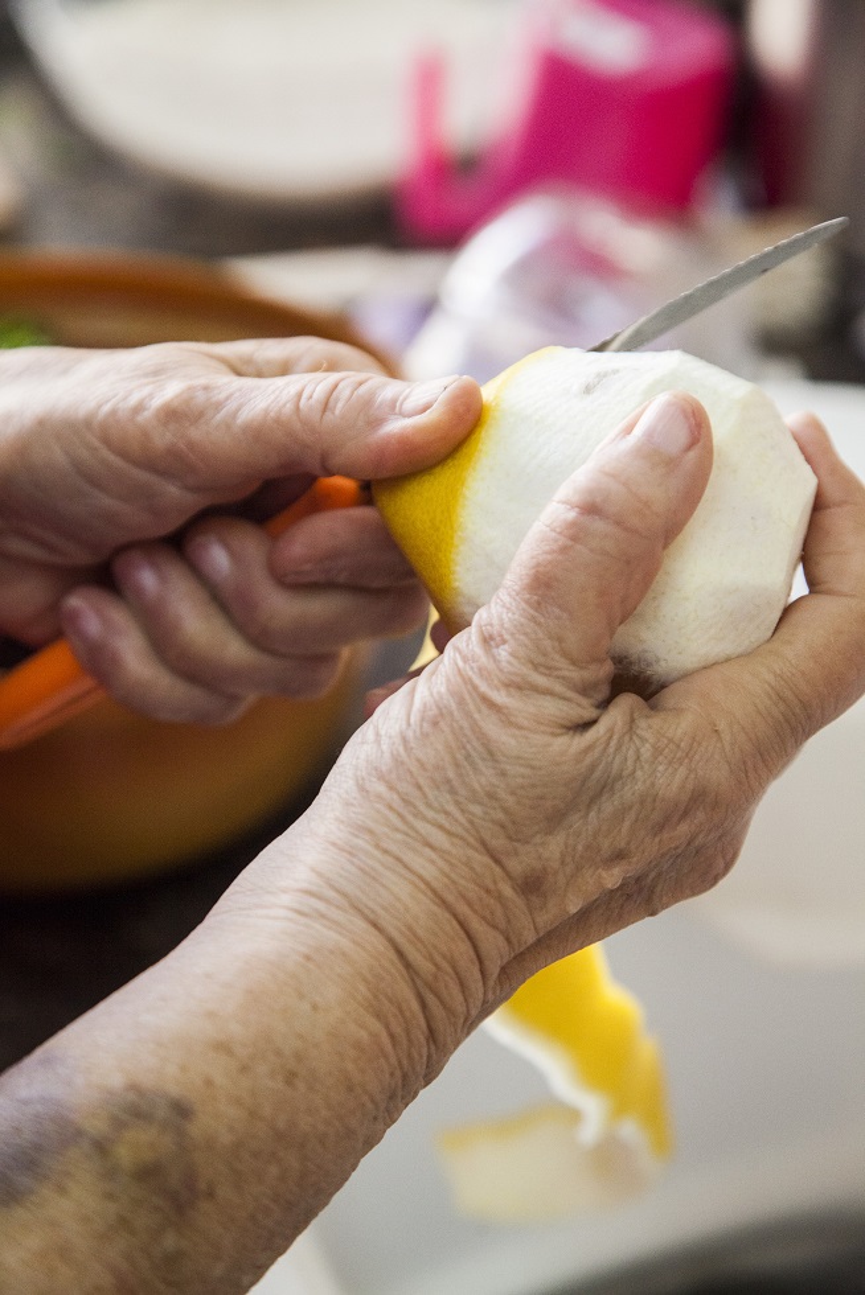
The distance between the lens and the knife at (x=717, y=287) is 364 millimetres.
